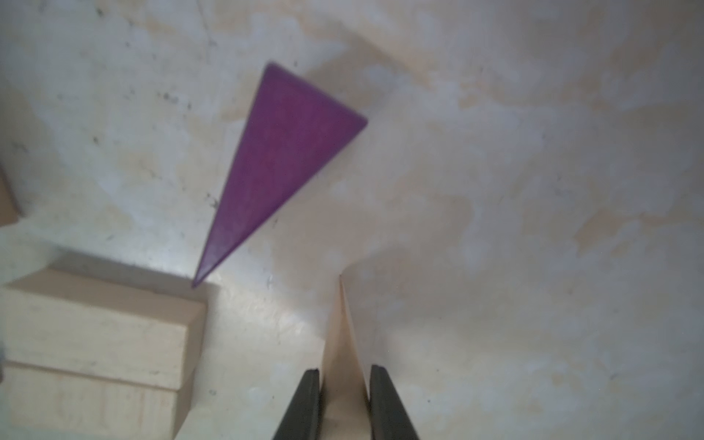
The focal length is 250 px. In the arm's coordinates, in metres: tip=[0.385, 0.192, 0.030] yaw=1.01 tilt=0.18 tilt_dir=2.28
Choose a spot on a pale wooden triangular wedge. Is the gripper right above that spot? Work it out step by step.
Pale wooden triangular wedge: pixel (345, 402)
Spot straight below the gripper: (349, 366)
Gap right in the picture: about -0.002 m
Gap up in the picture: about 0.001 m
Picture right, in the arm's axes = (cos(yaw), sin(yaw)) = (cos(1.01), sin(1.01)) = (0.532, 0.847)
Picture up, in the arm's axes = (-sin(yaw), cos(yaw)) = (-0.847, 0.532)
Move = gap right * picture right + gap up * picture up = -0.002 * (0.532, 0.847) + 0.001 * (-0.847, 0.532) = (-0.002, -0.001) m
Target = tip + move = (0.385, 0.192) + (-0.002, -0.001) = (0.383, 0.191) m
Distance to move = sqrt((-0.002)^2 + (-0.001)^2) = 0.002 m
Lined up (within 0.02 m)? 0.002 < 0.02, so yes
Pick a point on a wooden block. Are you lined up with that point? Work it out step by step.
Wooden block: pixel (84, 326)
Spot straight below the gripper: (349, 366)
Gap right in the picture: about -0.093 m
Gap up in the picture: about 0.020 m
Picture right, in the arm's axes = (cos(yaw), sin(yaw)) = (cos(1.01), sin(1.01)) = (0.532, 0.847)
Picture up, in the arm's axes = (-sin(yaw), cos(yaw)) = (-0.847, 0.532)
Move = gap right * picture right + gap up * picture up = -0.093 * (0.532, 0.847) + 0.020 * (-0.847, 0.532) = (-0.066, -0.068) m
Target = tip + move = (0.385, 0.192) + (-0.066, -0.068) = (0.319, 0.124) m
Distance to move = sqrt((-0.066)^2 + (-0.068)^2) = 0.095 m
Lined up (within 0.02 m)? 0.095 >= 0.02, so no
